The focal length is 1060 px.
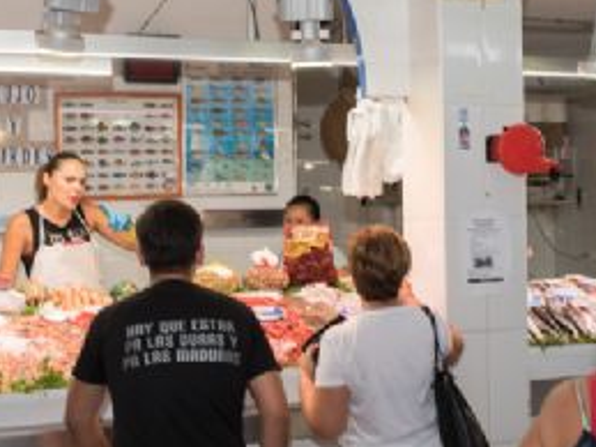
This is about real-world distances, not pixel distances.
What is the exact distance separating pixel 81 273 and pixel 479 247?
2.58 m

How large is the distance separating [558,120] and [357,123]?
5970mm

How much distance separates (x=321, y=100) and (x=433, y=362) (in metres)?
6.37

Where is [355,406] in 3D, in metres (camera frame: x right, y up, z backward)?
(0.20, -0.63, -3.71)

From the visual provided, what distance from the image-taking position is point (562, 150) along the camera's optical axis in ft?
33.5

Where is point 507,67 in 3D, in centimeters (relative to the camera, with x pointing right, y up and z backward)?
(93, 69, -467)

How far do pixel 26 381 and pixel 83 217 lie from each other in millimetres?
2380

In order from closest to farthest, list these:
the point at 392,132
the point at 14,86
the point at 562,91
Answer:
1. the point at 392,132
2. the point at 14,86
3. the point at 562,91

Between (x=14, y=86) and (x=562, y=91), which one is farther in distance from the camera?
(x=562, y=91)

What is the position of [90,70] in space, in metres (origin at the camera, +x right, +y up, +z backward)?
(-1.02, 0.76, -5.23)

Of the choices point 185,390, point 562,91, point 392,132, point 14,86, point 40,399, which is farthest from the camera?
point 562,91

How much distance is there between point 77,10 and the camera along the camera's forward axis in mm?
4139

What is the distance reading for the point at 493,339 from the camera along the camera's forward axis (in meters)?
4.63

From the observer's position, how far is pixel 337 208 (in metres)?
9.85

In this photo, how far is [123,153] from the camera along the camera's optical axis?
7688mm

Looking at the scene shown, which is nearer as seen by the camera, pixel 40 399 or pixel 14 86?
pixel 40 399

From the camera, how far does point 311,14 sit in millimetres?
4473

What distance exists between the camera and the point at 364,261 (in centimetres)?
367

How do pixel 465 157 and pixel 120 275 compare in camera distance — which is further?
pixel 120 275

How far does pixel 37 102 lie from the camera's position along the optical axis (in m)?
7.50

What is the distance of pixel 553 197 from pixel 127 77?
4856 millimetres

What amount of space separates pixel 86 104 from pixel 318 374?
438cm

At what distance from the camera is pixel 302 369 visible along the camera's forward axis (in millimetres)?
3948
